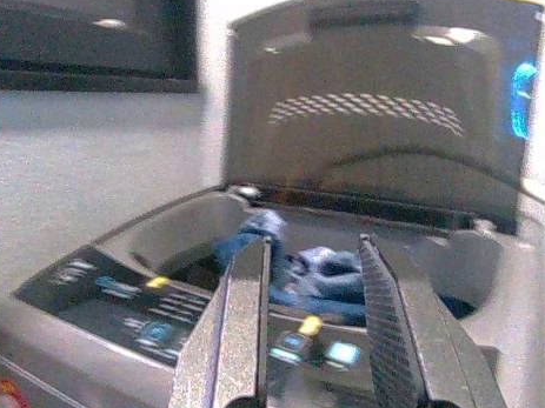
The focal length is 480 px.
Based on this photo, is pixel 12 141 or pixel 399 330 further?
pixel 12 141

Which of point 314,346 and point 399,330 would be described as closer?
point 399,330

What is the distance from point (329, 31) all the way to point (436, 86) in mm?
177

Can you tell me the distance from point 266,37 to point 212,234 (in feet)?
1.046

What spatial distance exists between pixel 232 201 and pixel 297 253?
0.130m

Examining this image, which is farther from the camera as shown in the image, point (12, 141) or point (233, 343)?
point (12, 141)

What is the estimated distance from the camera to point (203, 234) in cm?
71.7

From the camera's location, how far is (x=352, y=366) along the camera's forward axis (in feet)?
1.128

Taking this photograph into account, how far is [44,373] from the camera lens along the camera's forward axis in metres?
0.414

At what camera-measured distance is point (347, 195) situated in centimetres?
71.6

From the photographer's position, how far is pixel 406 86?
2.147 ft

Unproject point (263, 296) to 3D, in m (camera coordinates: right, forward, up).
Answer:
(-0.002, 0.084, -0.016)

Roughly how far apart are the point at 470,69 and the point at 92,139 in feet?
1.820

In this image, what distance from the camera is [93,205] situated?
75.8 cm

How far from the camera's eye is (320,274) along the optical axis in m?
0.574

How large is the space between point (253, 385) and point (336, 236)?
2.052 ft

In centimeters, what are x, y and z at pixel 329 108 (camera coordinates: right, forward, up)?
(8.5, 71.3, 14.3)

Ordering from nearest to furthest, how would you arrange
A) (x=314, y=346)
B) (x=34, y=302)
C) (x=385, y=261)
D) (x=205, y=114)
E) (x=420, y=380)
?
(x=420, y=380), (x=385, y=261), (x=314, y=346), (x=34, y=302), (x=205, y=114)

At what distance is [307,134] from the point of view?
73.3 cm

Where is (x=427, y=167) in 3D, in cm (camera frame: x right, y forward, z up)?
(21.3, 65.7, 5.0)

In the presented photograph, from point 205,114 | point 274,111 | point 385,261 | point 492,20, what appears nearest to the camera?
point 385,261

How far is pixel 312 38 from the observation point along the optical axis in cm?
70.7

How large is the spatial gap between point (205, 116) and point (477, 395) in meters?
0.962
